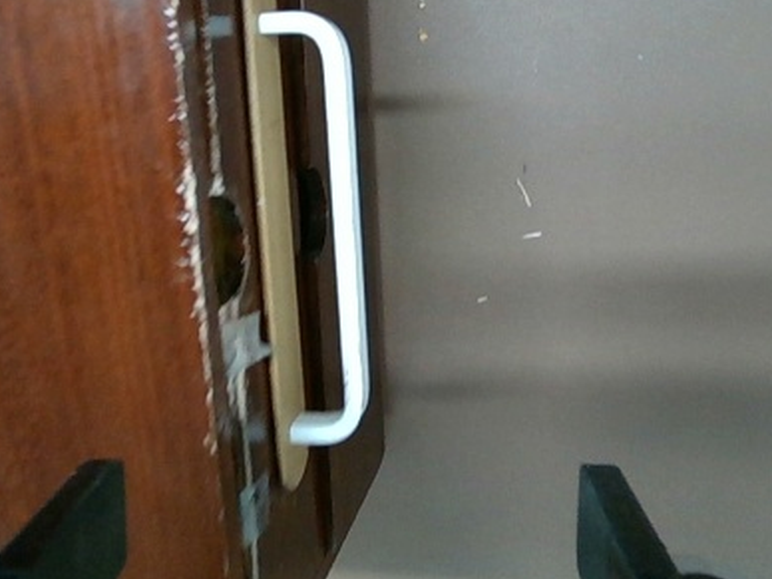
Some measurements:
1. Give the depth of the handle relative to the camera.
around 29.5 cm
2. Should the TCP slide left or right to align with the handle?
left
